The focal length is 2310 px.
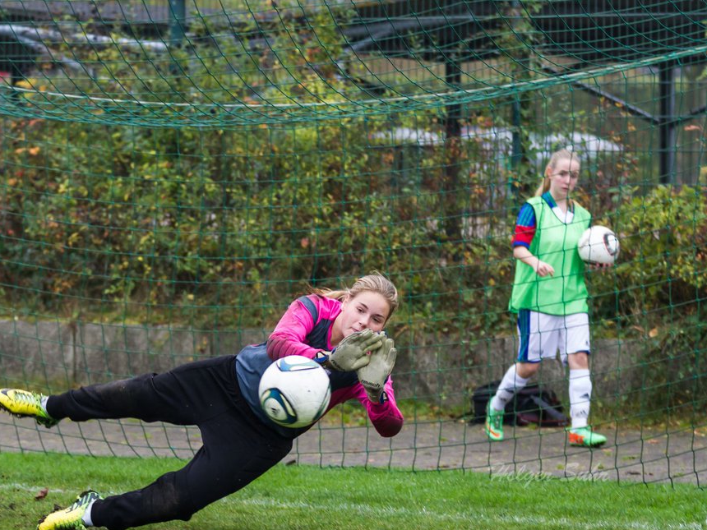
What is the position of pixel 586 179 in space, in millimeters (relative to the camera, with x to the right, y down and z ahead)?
(1654, -607, 16488)

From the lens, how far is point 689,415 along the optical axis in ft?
48.7

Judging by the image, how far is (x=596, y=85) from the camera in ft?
53.6

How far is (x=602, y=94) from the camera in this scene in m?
16.1

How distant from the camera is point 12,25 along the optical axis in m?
15.5

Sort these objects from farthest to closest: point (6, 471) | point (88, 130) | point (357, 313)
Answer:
point (88, 130)
point (6, 471)
point (357, 313)

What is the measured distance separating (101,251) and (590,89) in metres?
3.63

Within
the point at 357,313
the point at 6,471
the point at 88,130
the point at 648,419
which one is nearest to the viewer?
the point at 357,313

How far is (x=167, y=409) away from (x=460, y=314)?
716cm

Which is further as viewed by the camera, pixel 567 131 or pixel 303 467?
pixel 567 131

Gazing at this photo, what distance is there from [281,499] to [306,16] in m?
5.92

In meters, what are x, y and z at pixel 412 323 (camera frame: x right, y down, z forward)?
(0.41, 0.40, 16.01)

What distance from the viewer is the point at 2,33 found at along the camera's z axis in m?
16.6

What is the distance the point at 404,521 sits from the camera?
31.9ft

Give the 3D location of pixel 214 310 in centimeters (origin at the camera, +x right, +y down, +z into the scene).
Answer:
(-102, 33, 1693)

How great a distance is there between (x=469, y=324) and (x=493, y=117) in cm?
150

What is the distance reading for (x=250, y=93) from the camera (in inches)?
606

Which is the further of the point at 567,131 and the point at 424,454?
the point at 567,131

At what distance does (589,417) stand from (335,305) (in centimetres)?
615

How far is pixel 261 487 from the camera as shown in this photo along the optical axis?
36.8 feet

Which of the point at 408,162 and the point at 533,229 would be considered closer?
the point at 533,229

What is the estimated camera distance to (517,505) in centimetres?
1035

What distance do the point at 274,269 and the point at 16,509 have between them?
724 centimetres
